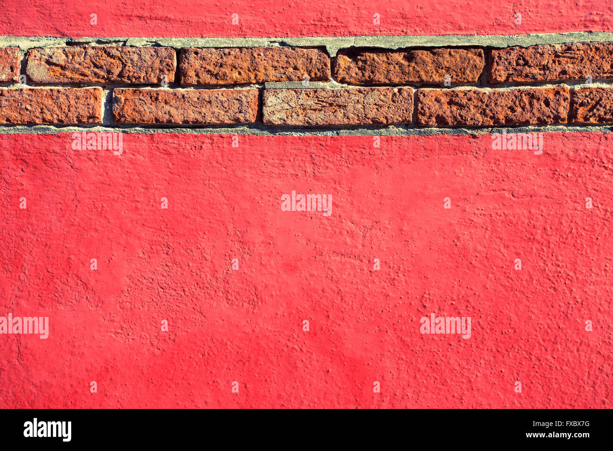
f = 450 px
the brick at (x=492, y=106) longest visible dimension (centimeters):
23.0
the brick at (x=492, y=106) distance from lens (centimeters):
69.1
